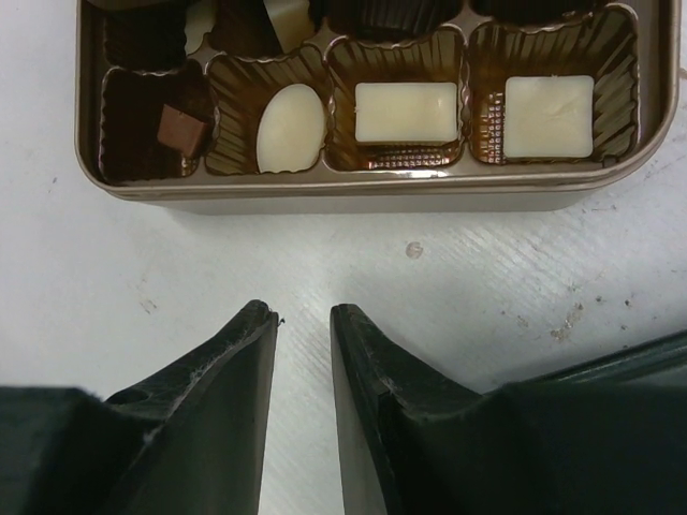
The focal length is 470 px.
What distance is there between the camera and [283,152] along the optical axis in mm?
179

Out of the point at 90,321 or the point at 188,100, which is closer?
the point at 188,100

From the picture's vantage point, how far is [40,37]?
23.6 centimetres

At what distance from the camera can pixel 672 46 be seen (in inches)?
4.69

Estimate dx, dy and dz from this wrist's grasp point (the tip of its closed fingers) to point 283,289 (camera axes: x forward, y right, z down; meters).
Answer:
(0.053, -0.012, -0.004)

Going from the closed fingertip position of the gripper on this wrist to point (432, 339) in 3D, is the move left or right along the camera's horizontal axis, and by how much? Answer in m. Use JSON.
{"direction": "right", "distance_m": 0.048}

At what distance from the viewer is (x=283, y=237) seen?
20.2cm

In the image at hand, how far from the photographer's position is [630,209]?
0.172 metres

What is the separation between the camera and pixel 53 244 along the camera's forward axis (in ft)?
0.759

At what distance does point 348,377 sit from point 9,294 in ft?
0.745

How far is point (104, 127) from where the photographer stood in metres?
0.164

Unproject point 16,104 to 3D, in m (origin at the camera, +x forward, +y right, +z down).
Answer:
(0.239, -0.178, -0.083)

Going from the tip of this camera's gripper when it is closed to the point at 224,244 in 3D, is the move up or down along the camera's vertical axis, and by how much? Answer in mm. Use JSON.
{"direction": "up", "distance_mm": 24}

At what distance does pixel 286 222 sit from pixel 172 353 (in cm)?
8.3

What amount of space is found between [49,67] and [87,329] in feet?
0.461

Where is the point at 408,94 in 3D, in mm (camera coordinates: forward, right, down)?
(164, 22, -57)

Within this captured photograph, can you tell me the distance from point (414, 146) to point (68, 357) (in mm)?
198

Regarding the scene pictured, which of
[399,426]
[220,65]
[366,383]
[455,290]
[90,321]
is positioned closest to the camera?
[399,426]

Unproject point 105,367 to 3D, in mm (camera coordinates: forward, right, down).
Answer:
(222, -118, 55)

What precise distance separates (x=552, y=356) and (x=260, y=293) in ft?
0.389

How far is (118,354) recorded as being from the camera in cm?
22.0

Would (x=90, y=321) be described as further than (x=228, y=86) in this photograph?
Yes

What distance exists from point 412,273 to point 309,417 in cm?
7.5

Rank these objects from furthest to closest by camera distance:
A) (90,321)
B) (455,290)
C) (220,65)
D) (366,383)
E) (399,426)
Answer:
(90,321)
(455,290)
(220,65)
(366,383)
(399,426)

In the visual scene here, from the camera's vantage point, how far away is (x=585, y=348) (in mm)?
174

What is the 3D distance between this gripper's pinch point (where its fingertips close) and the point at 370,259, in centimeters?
5.4
